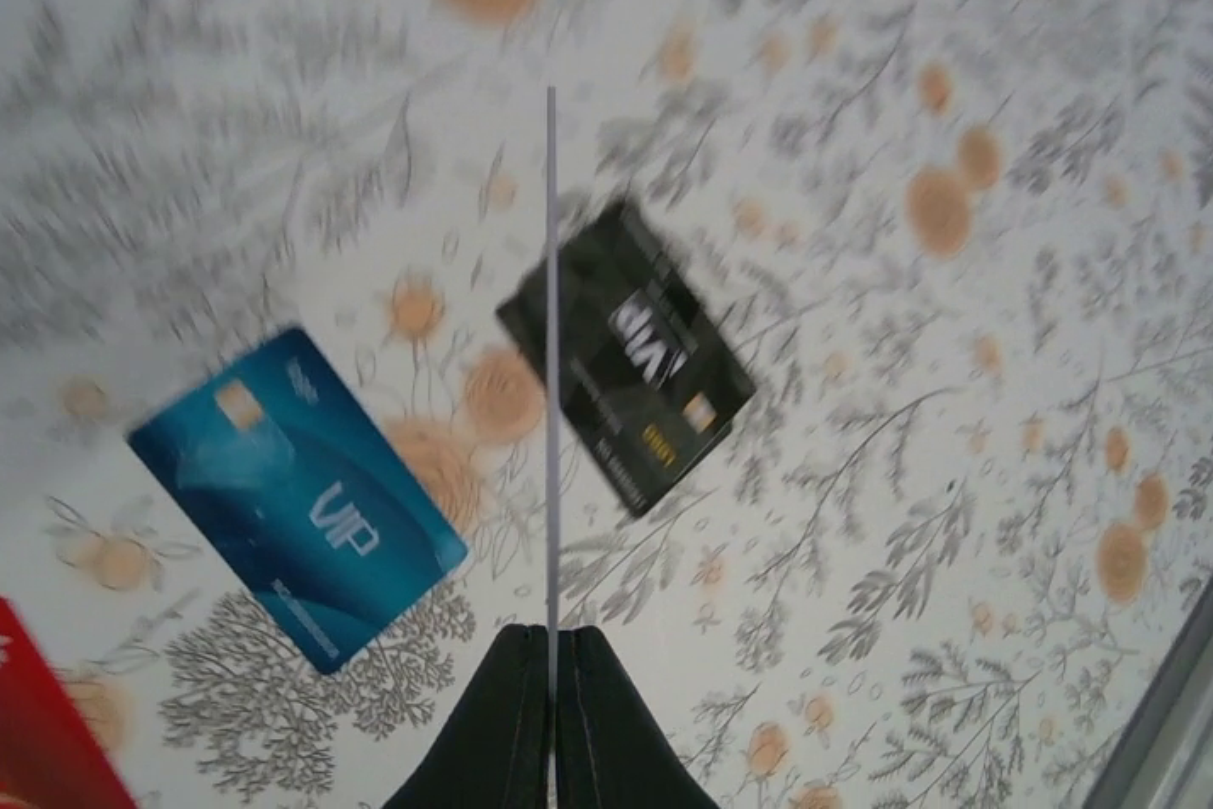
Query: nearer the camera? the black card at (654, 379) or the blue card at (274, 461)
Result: The blue card.
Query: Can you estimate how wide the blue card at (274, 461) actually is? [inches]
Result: About 2 inches.
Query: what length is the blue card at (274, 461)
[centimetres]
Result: About 8 centimetres.
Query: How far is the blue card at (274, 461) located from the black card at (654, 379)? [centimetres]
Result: About 13 centimetres.
